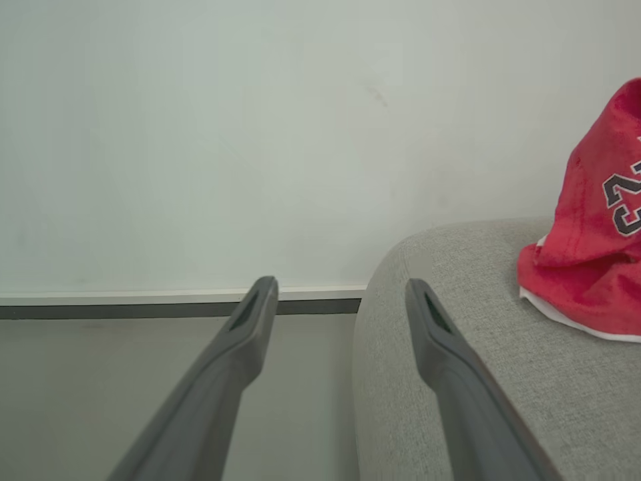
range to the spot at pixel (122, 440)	0.475 metres.
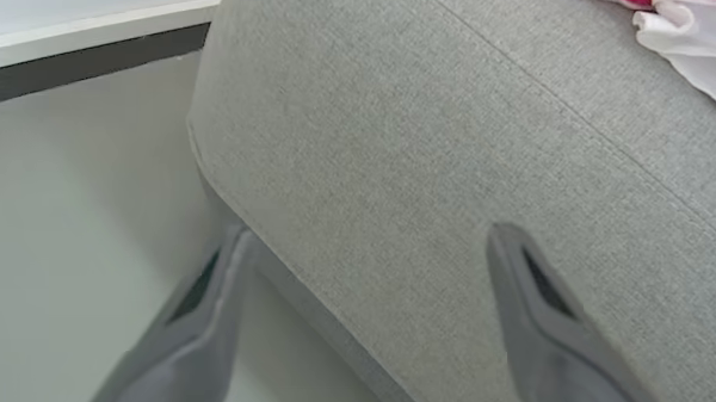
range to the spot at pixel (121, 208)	0.538 metres.
